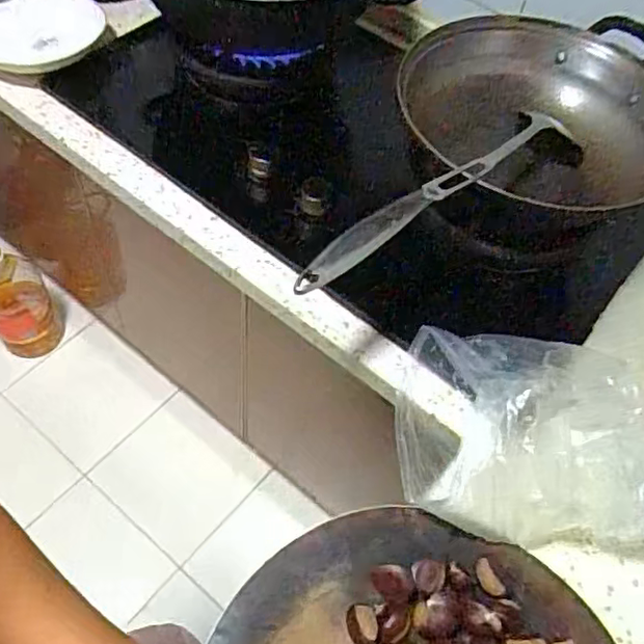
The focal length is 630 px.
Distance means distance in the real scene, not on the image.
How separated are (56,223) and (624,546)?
155.6 centimetres

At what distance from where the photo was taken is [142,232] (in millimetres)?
1678

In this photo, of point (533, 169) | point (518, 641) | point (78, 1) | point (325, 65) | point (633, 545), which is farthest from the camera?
point (78, 1)

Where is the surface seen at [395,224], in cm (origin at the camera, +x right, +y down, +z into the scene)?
(6.6, -8.8, 58.4)

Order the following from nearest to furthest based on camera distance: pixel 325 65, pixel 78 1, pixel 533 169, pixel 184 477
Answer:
pixel 533 169, pixel 325 65, pixel 78 1, pixel 184 477

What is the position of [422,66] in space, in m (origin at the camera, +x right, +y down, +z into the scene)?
(0.124, -0.317, 0.803)

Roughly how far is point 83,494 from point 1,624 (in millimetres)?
1104

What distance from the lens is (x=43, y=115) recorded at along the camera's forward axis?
2.849 ft

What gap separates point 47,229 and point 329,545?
1.453 metres

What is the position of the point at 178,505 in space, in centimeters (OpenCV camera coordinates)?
(-31.8, 40.5, 136.2)

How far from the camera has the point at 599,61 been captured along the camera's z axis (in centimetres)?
76.2

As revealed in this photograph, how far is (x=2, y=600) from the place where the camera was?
13.26 inches

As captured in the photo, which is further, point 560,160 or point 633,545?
point 560,160

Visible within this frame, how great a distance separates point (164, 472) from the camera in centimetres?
140.8

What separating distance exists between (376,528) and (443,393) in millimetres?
185

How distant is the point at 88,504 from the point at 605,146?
119.2 centimetres

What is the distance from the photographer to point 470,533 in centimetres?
55.8

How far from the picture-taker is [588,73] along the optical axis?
771 millimetres

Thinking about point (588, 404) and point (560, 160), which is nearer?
point (588, 404)

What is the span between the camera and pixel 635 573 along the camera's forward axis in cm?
60.4

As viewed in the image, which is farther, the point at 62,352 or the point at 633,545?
the point at 62,352

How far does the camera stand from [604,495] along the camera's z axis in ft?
1.708

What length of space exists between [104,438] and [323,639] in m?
1.064
